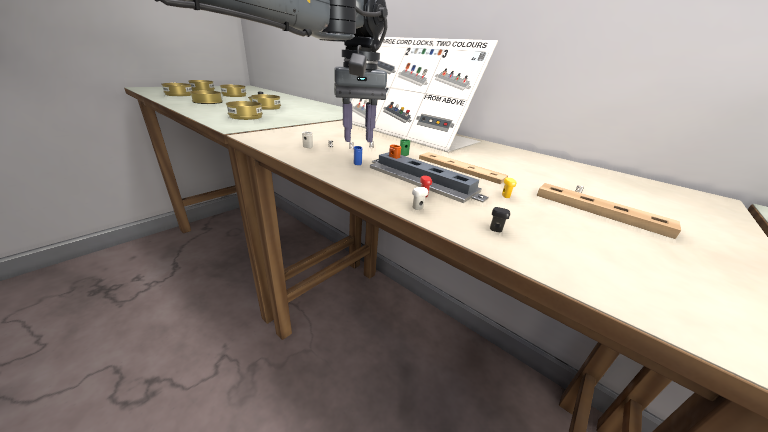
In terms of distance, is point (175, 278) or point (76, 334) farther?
point (175, 278)

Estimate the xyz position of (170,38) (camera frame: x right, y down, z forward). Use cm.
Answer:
(-105.2, -87.4, 139.3)

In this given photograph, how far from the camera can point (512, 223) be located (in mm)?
432

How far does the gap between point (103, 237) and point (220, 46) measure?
3.899 feet

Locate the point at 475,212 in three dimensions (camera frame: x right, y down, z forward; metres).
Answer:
(0.147, -0.006, 0.456)

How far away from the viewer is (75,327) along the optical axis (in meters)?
1.083

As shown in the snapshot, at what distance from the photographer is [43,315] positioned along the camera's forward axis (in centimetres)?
111.8

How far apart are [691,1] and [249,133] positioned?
1.020m

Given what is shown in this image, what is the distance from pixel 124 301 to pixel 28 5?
1.184 metres

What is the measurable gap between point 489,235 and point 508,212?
1.60 inches

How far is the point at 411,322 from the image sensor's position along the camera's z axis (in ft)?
4.006

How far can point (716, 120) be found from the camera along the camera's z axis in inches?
23.37

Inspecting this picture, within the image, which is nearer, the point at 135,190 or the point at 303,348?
the point at 303,348

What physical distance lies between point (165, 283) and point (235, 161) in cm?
89.2

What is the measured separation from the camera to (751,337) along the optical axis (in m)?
0.270

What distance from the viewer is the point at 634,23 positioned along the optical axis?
0.624 m

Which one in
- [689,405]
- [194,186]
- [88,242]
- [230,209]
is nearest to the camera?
[689,405]

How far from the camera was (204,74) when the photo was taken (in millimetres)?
1553

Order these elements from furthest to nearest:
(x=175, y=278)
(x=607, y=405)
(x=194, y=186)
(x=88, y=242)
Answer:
(x=194, y=186) → (x=88, y=242) → (x=175, y=278) → (x=607, y=405)

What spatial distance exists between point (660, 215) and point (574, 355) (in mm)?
686

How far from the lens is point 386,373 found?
3.332 feet

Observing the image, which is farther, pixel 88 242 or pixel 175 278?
pixel 88 242

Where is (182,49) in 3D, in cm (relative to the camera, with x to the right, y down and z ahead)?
(-102.8, -84.9, 144.3)
